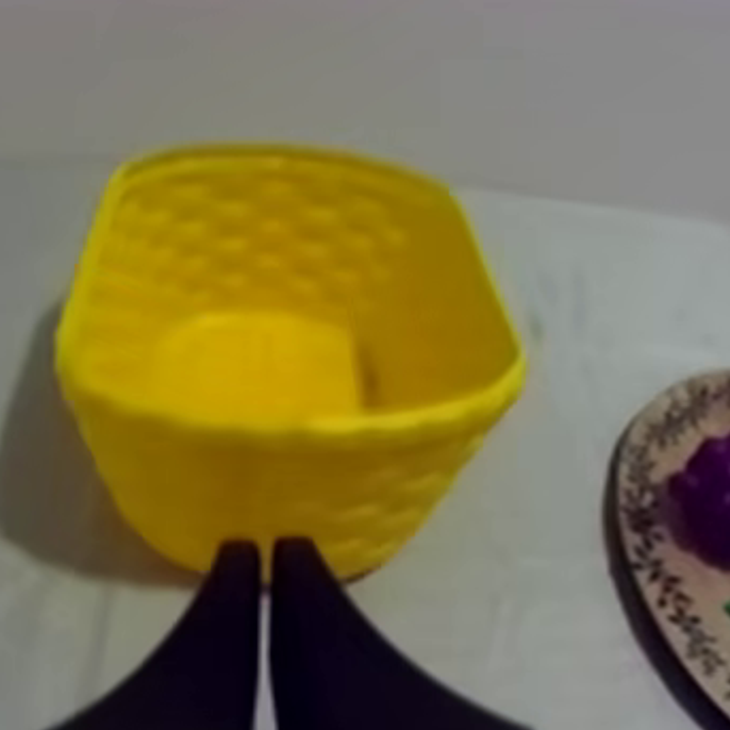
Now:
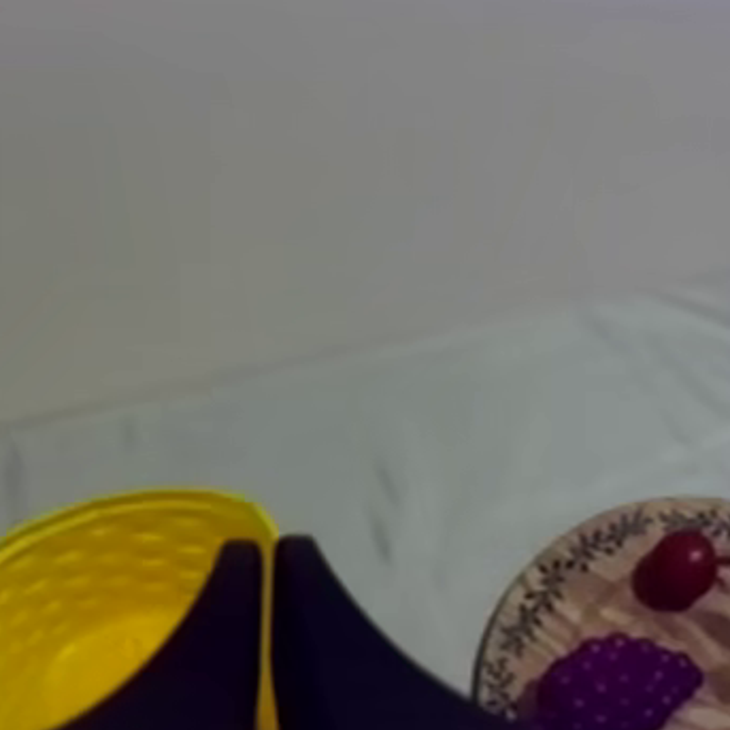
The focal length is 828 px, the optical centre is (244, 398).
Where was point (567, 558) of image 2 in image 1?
[713, 391]
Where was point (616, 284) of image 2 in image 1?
out of view
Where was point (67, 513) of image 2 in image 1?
[252, 152]
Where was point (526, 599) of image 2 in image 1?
[672, 409]
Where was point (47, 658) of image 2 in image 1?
[169, 322]
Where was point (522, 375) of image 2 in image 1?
[681, 258]
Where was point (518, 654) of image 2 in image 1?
[660, 448]
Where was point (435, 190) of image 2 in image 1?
[635, 60]
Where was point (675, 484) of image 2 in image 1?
out of view
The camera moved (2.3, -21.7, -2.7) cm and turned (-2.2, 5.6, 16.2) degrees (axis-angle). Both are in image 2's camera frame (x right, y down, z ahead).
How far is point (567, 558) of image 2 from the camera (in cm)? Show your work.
Same point in image 1: (713, 391)
Lens distortion: too large to triangulate
Depth ≈ 53.6 cm
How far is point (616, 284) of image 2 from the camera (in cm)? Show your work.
Same point in image 1: out of view, so can't triangulate
Depth ≈ 74.0 cm
